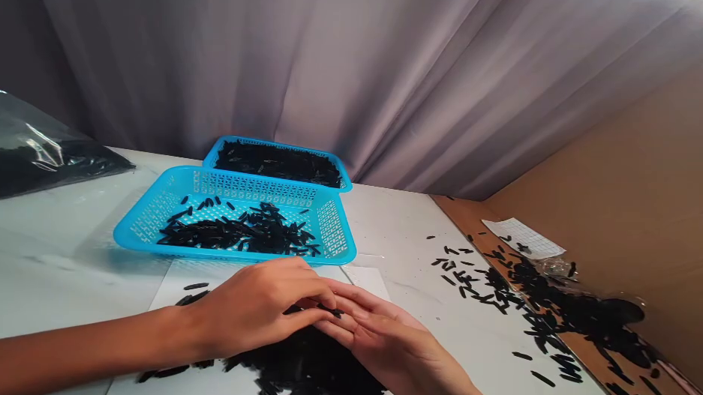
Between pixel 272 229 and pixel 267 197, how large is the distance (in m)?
0.085

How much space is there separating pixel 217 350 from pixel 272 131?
0.504 meters

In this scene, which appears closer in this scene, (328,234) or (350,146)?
(328,234)

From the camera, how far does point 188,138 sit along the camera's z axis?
44.2 cm

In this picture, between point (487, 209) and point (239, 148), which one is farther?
point (487, 209)

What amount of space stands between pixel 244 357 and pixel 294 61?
54.7cm

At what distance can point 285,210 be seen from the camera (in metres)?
0.414

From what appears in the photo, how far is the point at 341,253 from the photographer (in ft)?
1.033

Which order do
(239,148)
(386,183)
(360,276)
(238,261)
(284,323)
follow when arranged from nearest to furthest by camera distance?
(284,323) → (238,261) → (360,276) → (239,148) → (386,183)

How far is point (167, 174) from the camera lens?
0.295 metres

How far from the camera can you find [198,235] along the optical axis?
28.9 cm

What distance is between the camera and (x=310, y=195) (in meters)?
0.427

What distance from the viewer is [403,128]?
52.5cm

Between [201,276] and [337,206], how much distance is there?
9.42 inches

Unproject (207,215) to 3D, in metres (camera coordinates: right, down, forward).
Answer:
(-0.227, 0.037, 0.331)

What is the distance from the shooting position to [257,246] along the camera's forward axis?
12.34 inches

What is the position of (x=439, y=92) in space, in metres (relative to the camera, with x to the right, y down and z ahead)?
(0.148, -0.246, 0.478)

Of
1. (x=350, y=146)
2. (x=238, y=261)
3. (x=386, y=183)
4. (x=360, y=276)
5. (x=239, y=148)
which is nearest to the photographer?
(x=238, y=261)

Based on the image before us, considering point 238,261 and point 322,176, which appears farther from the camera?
point 322,176

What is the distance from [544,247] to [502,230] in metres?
0.082

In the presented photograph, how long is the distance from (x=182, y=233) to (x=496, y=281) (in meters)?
0.533

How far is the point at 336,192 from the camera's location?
0.427 metres

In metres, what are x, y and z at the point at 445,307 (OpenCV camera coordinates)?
(0.132, 0.214, 0.367)
